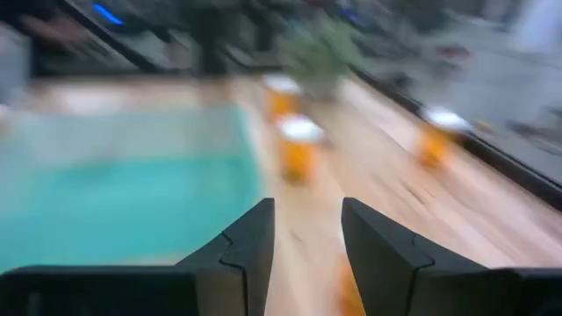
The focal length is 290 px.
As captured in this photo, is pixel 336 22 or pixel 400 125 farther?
pixel 336 22

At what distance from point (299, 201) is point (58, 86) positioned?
22.84 inches

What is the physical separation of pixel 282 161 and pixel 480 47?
4358 mm

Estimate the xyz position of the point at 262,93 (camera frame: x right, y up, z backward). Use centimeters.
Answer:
(-4.3, 13.8, -59.1)

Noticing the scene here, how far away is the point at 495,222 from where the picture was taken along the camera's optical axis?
0.297 m

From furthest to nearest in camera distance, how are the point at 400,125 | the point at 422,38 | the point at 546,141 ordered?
the point at 422,38 > the point at 546,141 > the point at 400,125

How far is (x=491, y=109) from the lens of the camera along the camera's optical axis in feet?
9.928

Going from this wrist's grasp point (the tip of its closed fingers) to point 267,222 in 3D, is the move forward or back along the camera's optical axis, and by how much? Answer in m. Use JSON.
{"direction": "back", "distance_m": 0.026}

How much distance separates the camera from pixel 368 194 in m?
0.327

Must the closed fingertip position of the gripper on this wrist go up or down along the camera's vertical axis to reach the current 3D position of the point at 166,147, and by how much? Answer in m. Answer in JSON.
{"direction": "up", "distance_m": 0.036}

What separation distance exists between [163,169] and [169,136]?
0.288ft

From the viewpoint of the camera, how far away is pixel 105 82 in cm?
60.8

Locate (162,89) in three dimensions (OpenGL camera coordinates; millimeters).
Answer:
(-247, 144, -585)

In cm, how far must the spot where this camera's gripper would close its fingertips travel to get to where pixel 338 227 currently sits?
18.3

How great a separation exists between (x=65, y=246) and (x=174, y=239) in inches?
3.60

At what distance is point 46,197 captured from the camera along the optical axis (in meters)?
0.298

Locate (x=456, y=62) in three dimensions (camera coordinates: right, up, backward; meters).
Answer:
(2.326, 1.304, -3.790)

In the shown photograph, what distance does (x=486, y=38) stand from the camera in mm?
3561

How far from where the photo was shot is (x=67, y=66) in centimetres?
62.0

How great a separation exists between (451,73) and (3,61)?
4.456 m

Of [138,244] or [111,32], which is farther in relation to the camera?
[111,32]

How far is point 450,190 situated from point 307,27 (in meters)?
0.365

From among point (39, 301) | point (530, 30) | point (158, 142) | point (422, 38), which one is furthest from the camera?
point (422, 38)

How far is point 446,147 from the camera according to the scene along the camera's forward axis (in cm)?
37.4

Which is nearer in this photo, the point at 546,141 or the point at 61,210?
the point at 61,210

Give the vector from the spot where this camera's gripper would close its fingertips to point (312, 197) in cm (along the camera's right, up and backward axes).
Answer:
(2.2, -2.3, -21.0)

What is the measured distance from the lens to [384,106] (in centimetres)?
56.1
